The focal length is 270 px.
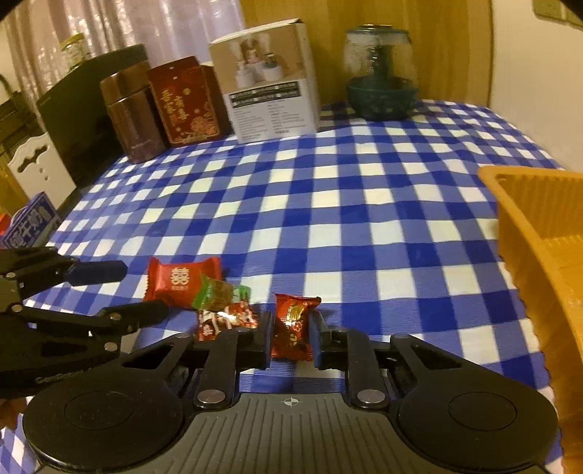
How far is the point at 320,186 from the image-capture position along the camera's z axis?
29.5 centimetres

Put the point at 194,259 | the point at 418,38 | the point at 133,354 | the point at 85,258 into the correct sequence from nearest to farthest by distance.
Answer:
1. the point at 133,354
2. the point at 194,259
3. the point at 85,258
4. the point at 418,38

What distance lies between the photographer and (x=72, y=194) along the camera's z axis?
3.602ft

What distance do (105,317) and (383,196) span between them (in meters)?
0.262

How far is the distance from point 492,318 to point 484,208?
0.131m

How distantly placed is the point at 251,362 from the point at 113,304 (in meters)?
0.211

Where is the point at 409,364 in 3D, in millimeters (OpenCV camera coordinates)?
(34, 32, 68)

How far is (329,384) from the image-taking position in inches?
5.90

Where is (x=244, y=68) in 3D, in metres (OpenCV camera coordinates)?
(-0.066, -0.269, 0.330)

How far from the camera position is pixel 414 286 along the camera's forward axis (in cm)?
18.6

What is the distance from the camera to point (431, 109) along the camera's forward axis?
1.379 feet

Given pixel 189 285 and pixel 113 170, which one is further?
pixel 113 170

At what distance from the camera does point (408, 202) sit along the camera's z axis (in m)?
0.252

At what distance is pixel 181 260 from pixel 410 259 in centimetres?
20.9

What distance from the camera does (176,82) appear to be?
0.372 meters

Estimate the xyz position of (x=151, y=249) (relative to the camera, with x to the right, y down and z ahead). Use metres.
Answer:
(-0.151, -0.003, 0.272)

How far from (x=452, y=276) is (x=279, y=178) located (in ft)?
0.730

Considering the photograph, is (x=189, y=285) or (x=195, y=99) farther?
(x=195, y=99)

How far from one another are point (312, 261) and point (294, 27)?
0.319 m

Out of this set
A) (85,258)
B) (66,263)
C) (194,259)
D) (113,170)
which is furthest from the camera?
(113,170)

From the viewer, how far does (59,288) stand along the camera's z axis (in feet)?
0.830

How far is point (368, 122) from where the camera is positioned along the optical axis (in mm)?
399
